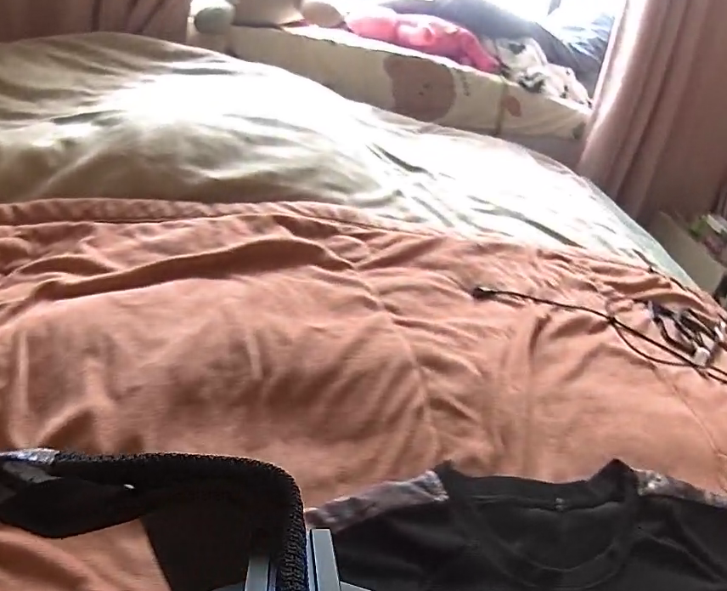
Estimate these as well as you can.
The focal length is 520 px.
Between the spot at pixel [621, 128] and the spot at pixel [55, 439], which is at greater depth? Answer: The farther one is the spot at pixel [621, 128].
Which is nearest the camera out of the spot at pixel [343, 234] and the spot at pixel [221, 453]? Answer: Looks like the spot at pixel [221, 453].
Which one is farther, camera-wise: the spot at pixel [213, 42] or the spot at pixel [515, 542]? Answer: The spot at pixel [213, 42] is the more distant one.
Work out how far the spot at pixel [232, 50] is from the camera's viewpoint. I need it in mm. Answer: Its depth is about 1094 mm.
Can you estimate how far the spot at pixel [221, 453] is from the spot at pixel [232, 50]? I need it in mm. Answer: It's about 1028 mm.
